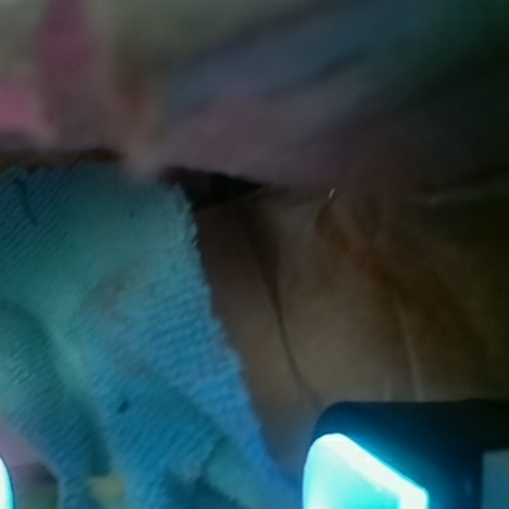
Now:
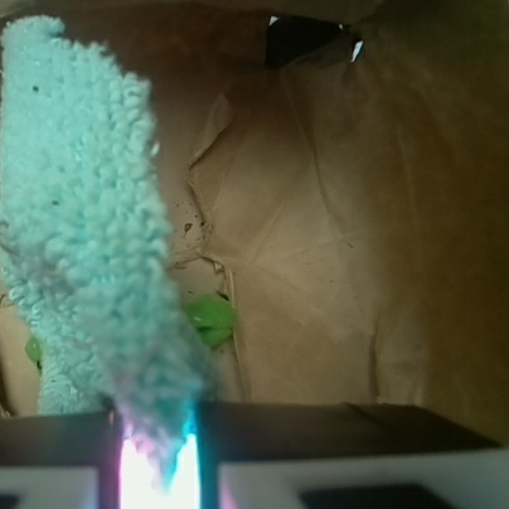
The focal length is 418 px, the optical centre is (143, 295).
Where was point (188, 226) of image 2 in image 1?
hidden
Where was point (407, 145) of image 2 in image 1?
[407, 324]
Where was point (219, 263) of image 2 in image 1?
hidden
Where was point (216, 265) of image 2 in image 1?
hidden
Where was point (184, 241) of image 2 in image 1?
hidden
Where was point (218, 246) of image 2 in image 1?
hidden
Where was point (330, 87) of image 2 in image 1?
[295, 233]
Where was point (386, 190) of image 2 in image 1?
[375, 374]
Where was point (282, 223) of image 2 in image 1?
hidden
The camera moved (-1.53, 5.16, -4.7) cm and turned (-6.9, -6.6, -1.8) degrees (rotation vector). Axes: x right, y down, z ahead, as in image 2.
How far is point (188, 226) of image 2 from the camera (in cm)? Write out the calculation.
Same point in image 1: hidden, so can't triangulate
Depth by eye: about 17.0 cm
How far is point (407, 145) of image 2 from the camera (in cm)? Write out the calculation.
Same point in image 1: (407, 324)
Lens distortion: too large to triangulate
Depth by eye: about 14.3 cm
